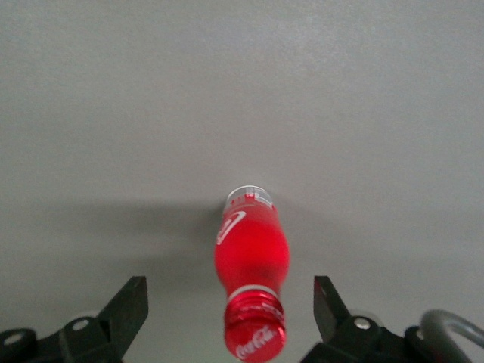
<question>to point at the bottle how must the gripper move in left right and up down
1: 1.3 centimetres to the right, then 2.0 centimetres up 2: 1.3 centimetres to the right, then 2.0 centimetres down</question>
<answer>1</answer>
